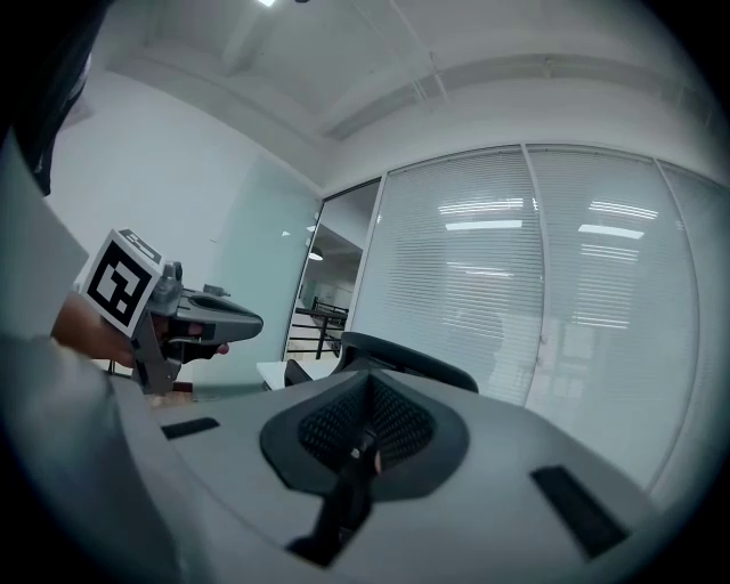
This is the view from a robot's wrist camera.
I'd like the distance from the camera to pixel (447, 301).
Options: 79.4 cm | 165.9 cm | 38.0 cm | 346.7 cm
79.4 cm
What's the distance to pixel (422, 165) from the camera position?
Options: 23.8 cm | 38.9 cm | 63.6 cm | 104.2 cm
104.2 cm
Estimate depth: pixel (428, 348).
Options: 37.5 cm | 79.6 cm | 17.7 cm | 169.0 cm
79.6 cm
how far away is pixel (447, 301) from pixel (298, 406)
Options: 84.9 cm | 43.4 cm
84.9 cm
